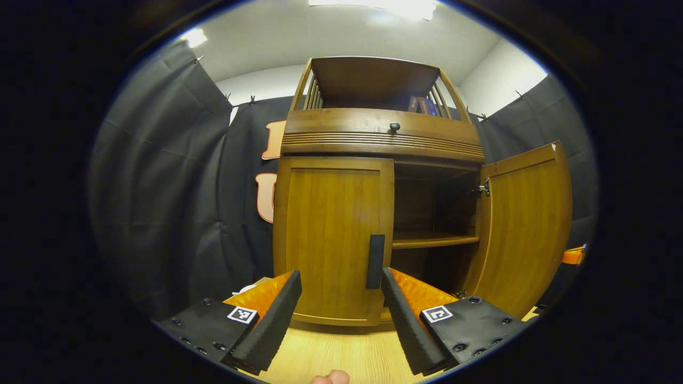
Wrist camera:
The camera depth at the shoe cabinet at pixel x=382, y=133 is 16 inches.
The photo places the point at x=251, y=109 at a depth of 40 inches.
The shoe cabinet at pixel x=382, y=133 and the point at x=454, y=138 sit about 8 inches from each other.
